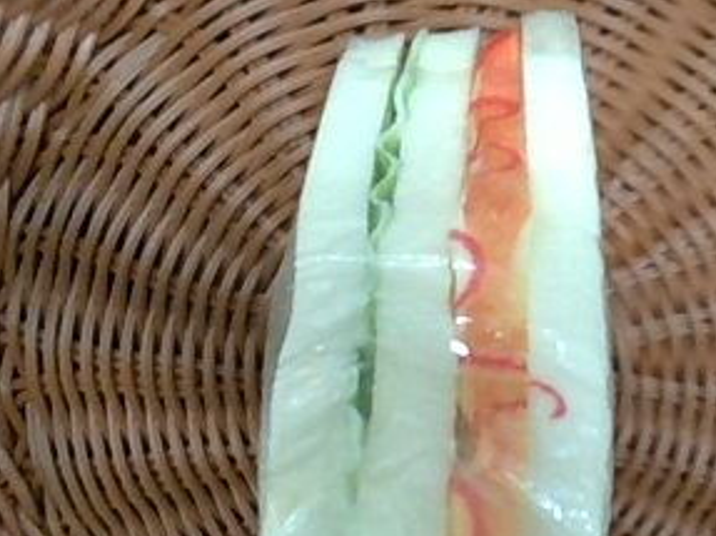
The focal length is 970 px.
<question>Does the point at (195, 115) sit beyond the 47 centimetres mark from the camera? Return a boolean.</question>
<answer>False</answer>
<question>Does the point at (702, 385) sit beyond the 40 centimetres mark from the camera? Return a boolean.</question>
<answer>False</answer>
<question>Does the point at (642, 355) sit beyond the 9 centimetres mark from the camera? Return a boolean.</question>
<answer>True</answer>
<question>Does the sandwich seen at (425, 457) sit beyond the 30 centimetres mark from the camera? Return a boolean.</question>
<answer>False</answer>
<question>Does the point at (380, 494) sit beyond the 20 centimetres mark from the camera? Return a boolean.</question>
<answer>False</answer>
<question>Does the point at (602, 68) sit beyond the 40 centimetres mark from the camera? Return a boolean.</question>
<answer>False</answer>
